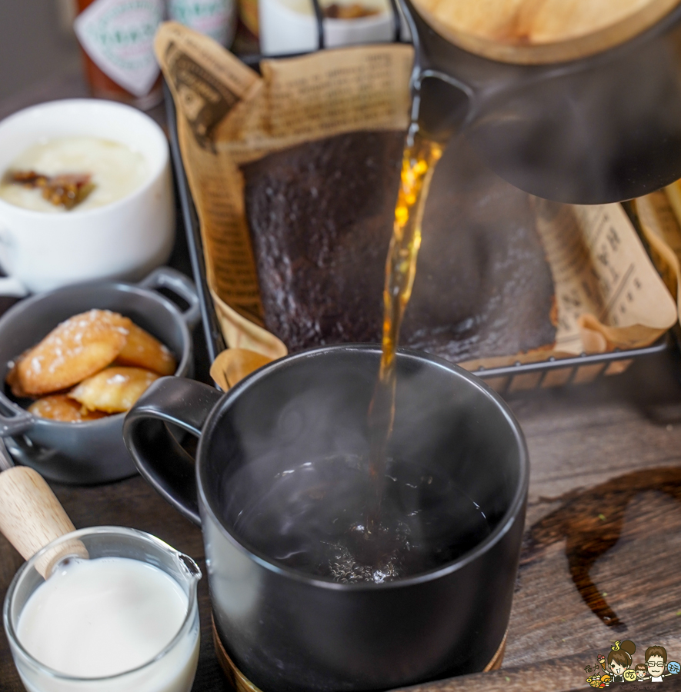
Which is closer: the black mug handle at [163, 444], the madeleine cookie at [73, 351]? Use a full sentence.
Checking the black mug handle at [163, 444] against the madeleine cookie at [73, 351], the one with less depth is the black mug handle.

Compute the depth of the chocolate brownie cake at [352, 242] in camera coordinates. Report lengths in centimetres. Use a full sentence.
The distance between the camera and the chocolate brownie cake at [352, 242] comes out to 44.2 centimetres.

